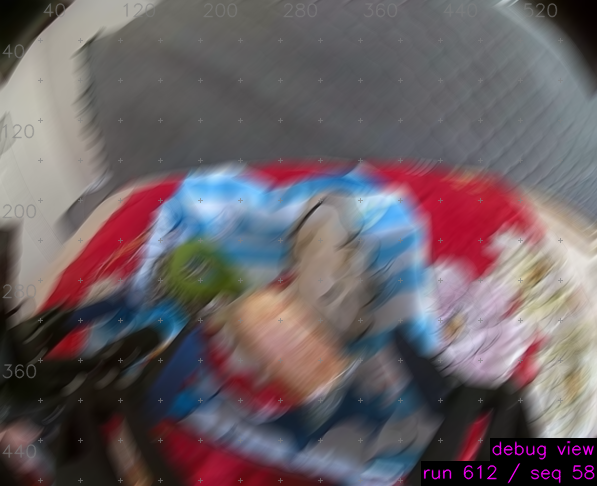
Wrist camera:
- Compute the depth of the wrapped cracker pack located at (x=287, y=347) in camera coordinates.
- 125mm.
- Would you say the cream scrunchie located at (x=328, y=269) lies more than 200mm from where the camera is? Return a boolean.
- False
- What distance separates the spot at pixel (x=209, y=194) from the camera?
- 236mm.
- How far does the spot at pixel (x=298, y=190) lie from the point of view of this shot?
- 215mm.
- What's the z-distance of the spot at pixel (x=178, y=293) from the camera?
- 187mm.
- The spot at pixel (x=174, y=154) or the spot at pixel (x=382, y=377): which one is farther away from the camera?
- The spot at pixel (x=174, y=154).
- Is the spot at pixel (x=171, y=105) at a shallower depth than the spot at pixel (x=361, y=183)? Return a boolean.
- False
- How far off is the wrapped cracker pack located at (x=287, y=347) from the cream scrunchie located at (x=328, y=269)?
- 54mm.
